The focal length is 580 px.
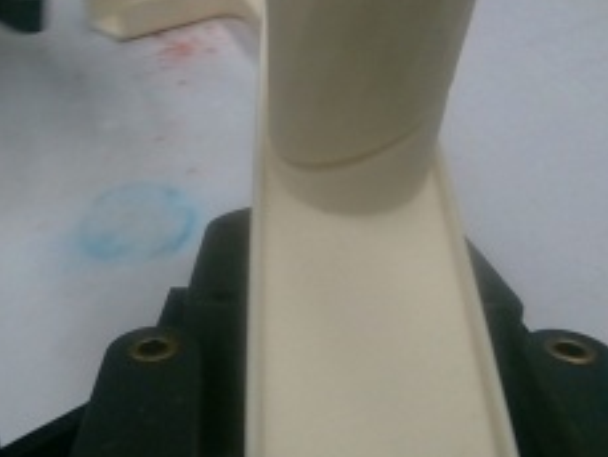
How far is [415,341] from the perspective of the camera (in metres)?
0.077

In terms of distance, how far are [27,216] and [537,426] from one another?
23.5cm

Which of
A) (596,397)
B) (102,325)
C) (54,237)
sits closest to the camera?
(596,397)

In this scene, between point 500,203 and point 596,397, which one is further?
point 500,203

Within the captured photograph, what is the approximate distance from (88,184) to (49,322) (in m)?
0.073

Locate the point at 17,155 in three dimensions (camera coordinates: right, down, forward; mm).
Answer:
(-138, -35, 272)

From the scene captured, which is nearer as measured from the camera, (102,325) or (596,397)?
(596,397)

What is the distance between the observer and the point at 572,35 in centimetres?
33.8

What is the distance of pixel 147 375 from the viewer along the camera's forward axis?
0.219ft

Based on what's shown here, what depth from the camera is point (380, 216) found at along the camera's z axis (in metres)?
0.091

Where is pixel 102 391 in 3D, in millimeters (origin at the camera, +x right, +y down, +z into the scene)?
(-23, 19, 64)

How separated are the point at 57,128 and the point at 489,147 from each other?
0.692 ft

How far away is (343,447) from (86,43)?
1.069 feet

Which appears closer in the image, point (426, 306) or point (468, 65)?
point (426, 306)

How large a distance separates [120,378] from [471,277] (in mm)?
49

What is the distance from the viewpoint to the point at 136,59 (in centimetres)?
32.2

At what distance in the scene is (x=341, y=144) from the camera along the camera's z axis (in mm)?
86

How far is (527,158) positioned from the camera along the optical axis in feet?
0.889

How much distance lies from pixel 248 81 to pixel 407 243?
240mm

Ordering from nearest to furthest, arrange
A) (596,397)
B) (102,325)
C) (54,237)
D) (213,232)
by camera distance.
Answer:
1. (596,397)
2. (213,232)
3. (102,325)
4. (54,237)

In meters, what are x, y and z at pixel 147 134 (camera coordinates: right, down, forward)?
(-0.077, -0.046, 0.282)

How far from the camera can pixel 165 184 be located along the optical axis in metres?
0.259

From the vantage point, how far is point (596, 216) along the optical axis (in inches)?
9.75
